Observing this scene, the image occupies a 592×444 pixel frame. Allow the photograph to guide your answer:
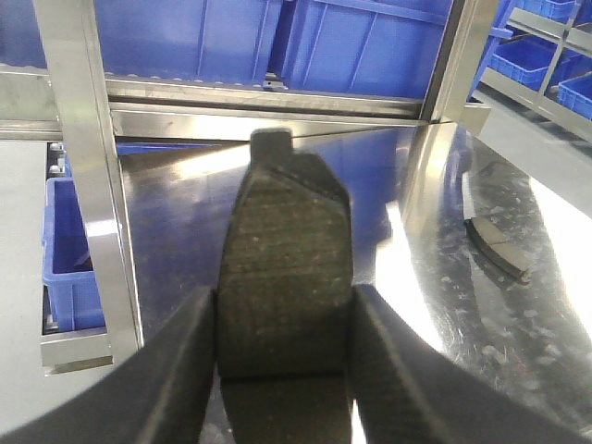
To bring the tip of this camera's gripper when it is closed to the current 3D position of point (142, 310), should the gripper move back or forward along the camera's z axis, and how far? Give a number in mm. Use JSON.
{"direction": "forward", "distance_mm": 322}

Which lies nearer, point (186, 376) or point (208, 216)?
point (186, 376)

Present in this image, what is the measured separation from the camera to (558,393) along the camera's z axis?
41.1cm

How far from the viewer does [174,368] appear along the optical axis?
0.08 meters

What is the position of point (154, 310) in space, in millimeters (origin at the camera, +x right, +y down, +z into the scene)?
(-126, 105, 444)

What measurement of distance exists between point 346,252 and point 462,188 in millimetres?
628

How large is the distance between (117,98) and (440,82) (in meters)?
0.55

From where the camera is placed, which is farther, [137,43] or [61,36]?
[137,43]

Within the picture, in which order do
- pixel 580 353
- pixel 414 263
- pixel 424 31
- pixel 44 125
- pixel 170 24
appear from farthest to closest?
pixel 424 31 > pixel 170 24 > pixel 44 125 > pixel 414 263 > pixel 580 353

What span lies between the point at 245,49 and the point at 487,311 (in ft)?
1.86

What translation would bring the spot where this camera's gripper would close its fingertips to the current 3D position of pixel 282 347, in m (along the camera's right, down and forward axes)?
(-0.001, 0.006, -0.008)

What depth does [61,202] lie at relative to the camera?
1.08 metres

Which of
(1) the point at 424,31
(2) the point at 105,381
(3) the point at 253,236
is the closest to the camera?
(2) the point at 105,381

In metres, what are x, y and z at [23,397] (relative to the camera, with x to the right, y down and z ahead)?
(-0.600, 0.448, 1.053)

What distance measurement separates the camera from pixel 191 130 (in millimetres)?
703

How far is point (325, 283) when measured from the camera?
10.9cm

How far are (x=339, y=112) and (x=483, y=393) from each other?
2.580 feet

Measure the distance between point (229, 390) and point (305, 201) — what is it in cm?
5.2

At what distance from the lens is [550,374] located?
16.80 inches

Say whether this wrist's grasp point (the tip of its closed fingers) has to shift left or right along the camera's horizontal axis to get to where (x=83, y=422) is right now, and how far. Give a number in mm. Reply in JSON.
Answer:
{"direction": "left", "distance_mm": 28}

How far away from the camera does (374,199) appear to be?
637mm

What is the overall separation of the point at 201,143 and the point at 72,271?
1.569 feet

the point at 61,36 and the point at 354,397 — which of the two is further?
the point at 61,36

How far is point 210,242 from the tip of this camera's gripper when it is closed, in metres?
0.42

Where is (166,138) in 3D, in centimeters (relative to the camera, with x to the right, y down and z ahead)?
(-18.2, -9.8, 70.2)

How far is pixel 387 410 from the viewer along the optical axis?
0.09 m

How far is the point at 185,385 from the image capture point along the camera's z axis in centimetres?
8.1
